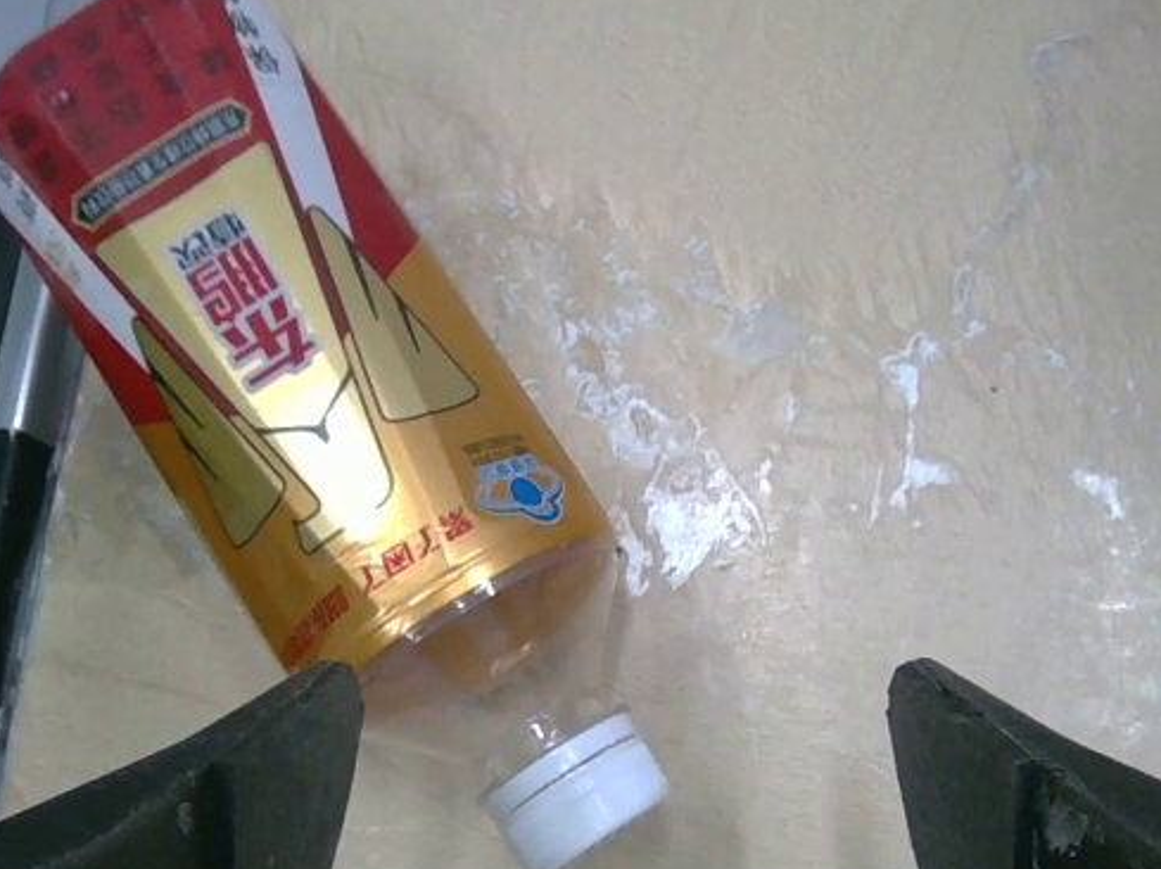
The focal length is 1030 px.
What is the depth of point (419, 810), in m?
0.220
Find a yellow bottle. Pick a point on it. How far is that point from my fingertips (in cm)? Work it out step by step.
Where the fingertips would meet: pixel (621, 681), depth ≈ 15.0 cm
Yellow bottle: pixel (364, 464), depth ≈ 16.6 cm
Forward = object depth - fingertip depth = 16.6 - 15.0 = 1.6 cm
Right of the fingertips ≈ -4.2 cm
Down from the fingertips ≈ -3.3 cm
Distance = sqrt(forward^2 + right^2 + down^2) = sqrt(1.6^2 + (-4.2)^2 + (-3.3)^2) = 5.6 cm
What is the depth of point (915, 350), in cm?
23.1
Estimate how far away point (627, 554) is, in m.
0.227
